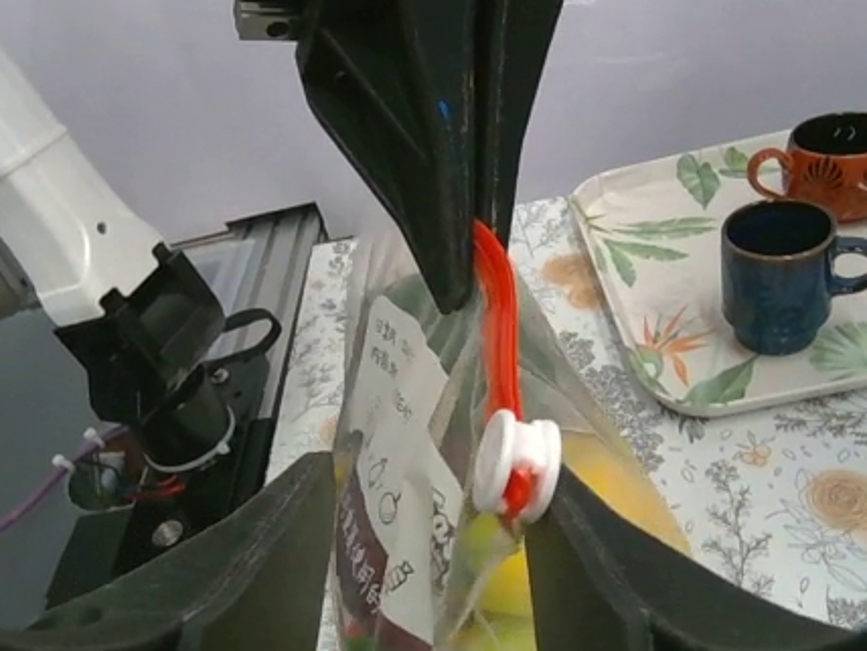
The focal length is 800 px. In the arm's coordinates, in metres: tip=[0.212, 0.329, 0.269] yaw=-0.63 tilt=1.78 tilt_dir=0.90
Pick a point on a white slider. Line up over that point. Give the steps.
White slider: pixel (511, 465)
Spot straight below the gripper: below the picture
Error right in the picture ~ 0.017 m
Error up in the picture ~ -0.016 m (measured parallel to the ground, though from here the point appears above the landing spot)
Picture right, in the arm's axes = (cos(yaw), sin(yaw)) = (cos(-0.63), sin(-0.63)) = (0.808, -0.589)
Picture up, in the arm's axes = (-sin(yaw), cos(yaw)) = (0.589, 0.808)
Move = error right * picture right + error up * picture up = 0.017 * (0.808, -0.589) + (-0.016) * (0.589, 0.808) = (0.004, -0.023) m
Goal = tip + move = (0.212, 0.329) + (0.004, -0.023) = (0.216, 0.306) m
Distance to move = sqrt(0.004**2 + (-0.023)**2) = 0.023 m
Lined up already (within 0.02 m)? 0.023 >= 0.02, so no
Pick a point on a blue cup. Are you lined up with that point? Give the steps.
Blue cup: pixel (795, 272)
Spot straight below the gripper: below the picture
Error right in the picture ~ 0.173 m
Error up in the picture ~ 0.281 m
Picture right, in the arm's axes = (cos(yaw), sin(yaw)) = (cos(-0.63), sin(-0.63)) = (0.808, -0.589)
Picture up, in the arm's axes = (-sin(yaw), cos(yaw)) = (0.589, 0.808)
Move = error right * picture right + error up * picture up = 0.173 * (0.808, -0.589) + 0.281 * (0.589, 0.808) = (0.305, 0.125) m
Goal = tip + move = (0.212, 0.329) + (0.305, 0.125) = (0.517, 0.454) m
Distance to move = sqrt(0.305**2 + 0.125**2) = 0.330 m
Lined up (within 0.02 m)? 0.330 >= 0.02, so no
